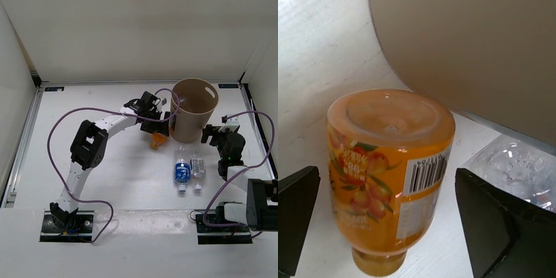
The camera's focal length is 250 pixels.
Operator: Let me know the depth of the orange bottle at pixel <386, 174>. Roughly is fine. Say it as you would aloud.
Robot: Ten centimetres.
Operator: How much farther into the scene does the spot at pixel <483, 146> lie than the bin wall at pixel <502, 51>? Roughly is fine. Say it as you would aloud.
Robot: Fifteen centimetres.
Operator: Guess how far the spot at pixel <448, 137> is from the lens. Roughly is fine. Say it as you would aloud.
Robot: Eleven centimetres.
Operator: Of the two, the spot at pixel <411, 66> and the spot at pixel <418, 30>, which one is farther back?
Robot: The spot at pixel <411, 66>.
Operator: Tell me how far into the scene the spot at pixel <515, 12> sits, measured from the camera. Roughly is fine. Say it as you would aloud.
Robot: Seven centimetres.
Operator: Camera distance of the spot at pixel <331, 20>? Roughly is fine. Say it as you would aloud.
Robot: Fourteen centimetres.
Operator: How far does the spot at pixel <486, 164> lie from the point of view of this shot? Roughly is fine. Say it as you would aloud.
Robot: Twenty-three centimetres.
